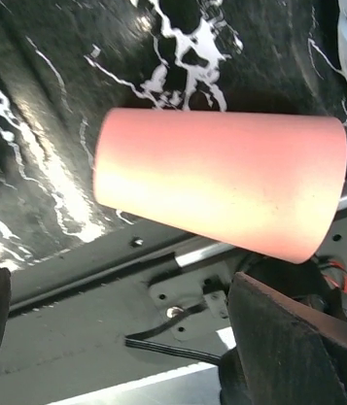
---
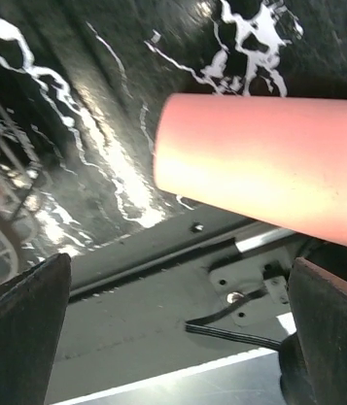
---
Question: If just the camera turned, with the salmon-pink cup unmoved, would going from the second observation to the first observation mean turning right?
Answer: Yes.

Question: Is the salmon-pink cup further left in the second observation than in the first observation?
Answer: No.

